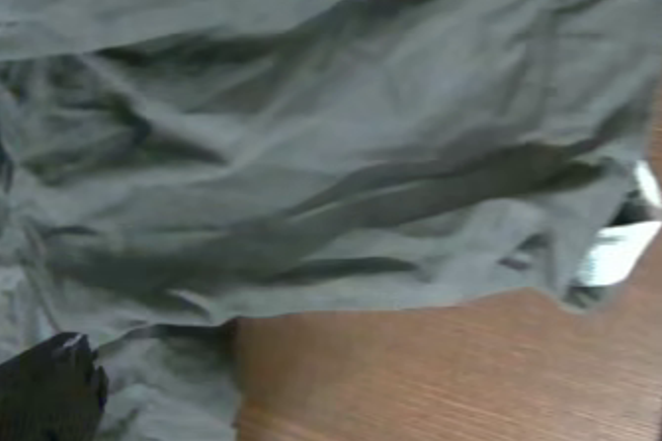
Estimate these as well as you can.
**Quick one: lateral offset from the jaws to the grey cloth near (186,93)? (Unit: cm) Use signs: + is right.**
-10.9

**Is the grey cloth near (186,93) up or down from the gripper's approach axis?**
down

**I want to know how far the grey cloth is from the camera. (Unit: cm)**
33.2

